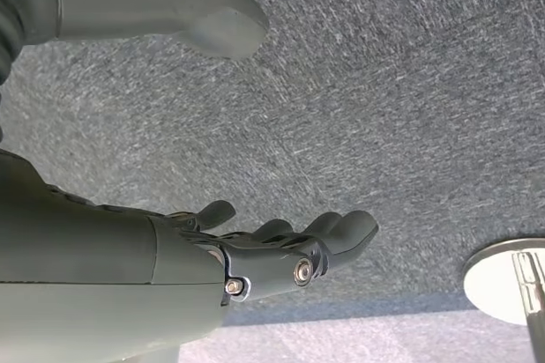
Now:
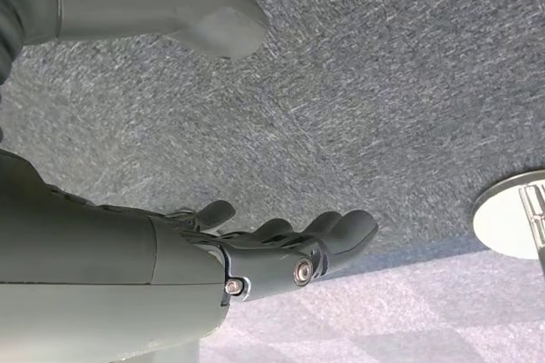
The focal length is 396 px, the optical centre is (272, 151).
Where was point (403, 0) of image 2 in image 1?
[414, 63]
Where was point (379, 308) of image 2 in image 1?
[361, 356]
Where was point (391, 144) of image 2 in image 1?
[389, 196]
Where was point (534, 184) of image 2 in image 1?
[528, 251]
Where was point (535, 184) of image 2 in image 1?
[529, 251]
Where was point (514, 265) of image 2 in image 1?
[501, 328]
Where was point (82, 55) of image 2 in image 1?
[96, 77]
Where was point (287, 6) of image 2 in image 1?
[302, 55]
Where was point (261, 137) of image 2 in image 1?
[262, 175]
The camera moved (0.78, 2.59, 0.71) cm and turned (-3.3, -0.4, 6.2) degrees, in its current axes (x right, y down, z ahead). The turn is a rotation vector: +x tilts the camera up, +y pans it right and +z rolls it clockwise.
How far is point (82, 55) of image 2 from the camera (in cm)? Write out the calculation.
Same point in image 1: (96, 77)
Lens distortion: small
With the camera's turn undone = (96, 77) rotated by (3.3, 0.4, -6.2) degrees = (89, 73)
Disparity in y = 73 − 55 = 18 px
Pixels from centre = 73 − 151 = -78 px
Depth = (focal length × move down − pixels from centre × move ahead) ÷ disparity = (396 × 2.59 − (-78) × 0.71) ÷ 18 = (1025.64 − (-55.38)) ÷ 18 = 1081.02 ÷ 18 = 60.1 cm
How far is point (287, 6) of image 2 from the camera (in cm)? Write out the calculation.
Same point in image 1: (302, 55)
Lens distortion: small
With the camera's turn undone = (302, 55) rotated by (3.3, 0.4, -6.2) degrees = (293, 28)
Disparity in y = 28 − 6 = 22 px
Pixels from centre = 28 − 151 = -123 px
Depth = (focal length × move down − pixels from centre × move ahead) ÷ disparity = (396 × 2.59 − (-123) × 0.71) ÷ 22 = (1025.64 − (-87.33)) ÷ 22 = 1112.97 ÷ 22 = 50.6 cm
